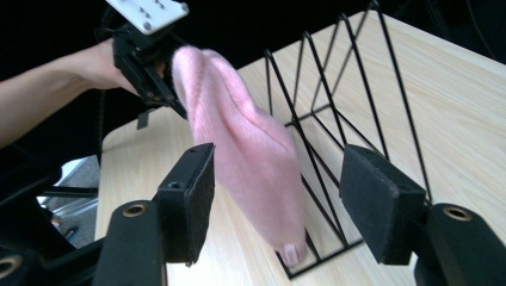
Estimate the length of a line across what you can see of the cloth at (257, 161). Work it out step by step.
Physical size ≈ 15.8 cm
Edges: (173, 56), (304, 220)
Size in the image = √((304 − 173)² + (220 − 56)²) = 210 px
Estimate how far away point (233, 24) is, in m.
1.042
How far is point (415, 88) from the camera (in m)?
0.355
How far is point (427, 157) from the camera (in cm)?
28.6
